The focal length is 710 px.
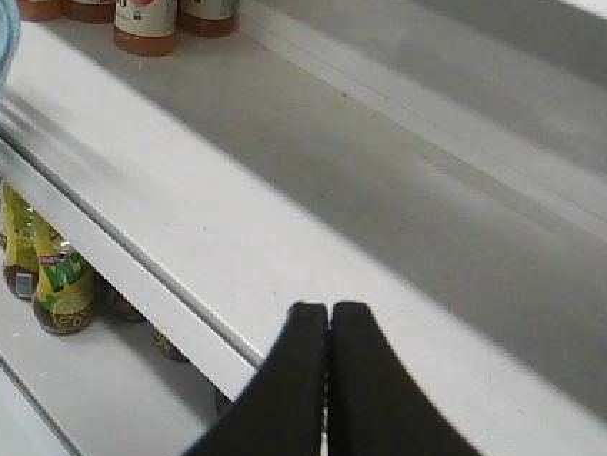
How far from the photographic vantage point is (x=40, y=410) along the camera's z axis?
770 millimetres

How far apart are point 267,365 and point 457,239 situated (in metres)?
0.522

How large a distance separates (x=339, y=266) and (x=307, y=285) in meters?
0.036

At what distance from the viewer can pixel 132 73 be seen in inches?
27.96

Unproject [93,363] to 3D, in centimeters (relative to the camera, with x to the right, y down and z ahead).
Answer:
(-22.8, 14.7, 79.9)

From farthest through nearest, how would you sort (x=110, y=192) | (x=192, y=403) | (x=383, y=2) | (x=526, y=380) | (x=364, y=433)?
(x=192, y=403), (x=383, y=2), (x=110, y=192), (x=526, y=380), (x=364, y=433)

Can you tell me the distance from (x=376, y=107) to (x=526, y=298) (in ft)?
0.934

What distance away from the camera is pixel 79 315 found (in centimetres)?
82.0

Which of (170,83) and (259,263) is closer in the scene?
(259,263)

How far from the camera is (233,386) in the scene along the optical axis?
0.444 metres

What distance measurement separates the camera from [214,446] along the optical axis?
77mm

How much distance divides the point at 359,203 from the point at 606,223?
0.715ft

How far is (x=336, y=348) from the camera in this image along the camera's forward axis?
0.100m

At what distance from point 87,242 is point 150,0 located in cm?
29.9

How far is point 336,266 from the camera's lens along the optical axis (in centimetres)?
53.3

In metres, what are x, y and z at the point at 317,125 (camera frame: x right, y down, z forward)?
(0.015, -0.105, 0.713)

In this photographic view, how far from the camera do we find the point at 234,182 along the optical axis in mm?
596

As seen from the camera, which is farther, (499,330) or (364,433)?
(499,330)

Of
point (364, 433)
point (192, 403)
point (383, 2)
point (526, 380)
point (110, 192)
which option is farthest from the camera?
point (192, 403)

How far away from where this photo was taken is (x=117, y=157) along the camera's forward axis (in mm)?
589

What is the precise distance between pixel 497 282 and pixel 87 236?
31.6 centimetres

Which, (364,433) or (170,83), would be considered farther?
(170,83)

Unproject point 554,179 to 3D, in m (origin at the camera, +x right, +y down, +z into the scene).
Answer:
(0.229, -0.044, 0.633)
